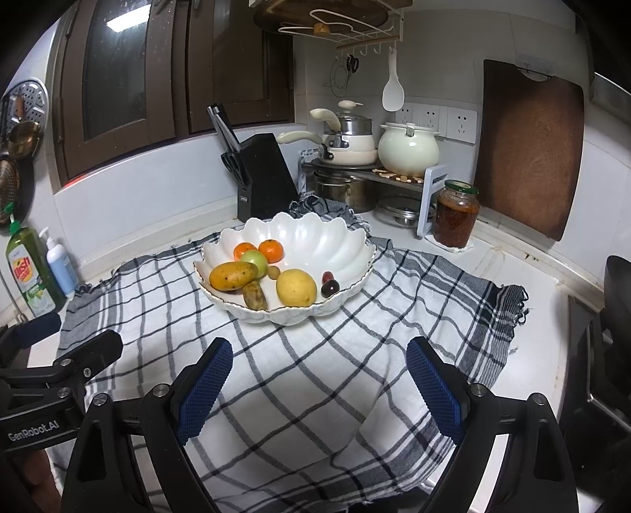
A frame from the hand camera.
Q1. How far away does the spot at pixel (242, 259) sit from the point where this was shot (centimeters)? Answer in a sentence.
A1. The spot at pixel (242, 259) sits about 38.9 cm away.

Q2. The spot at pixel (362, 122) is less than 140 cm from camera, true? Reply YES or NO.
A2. YES

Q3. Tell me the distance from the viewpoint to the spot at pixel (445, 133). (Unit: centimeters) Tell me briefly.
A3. 51.3 cm, roughly.

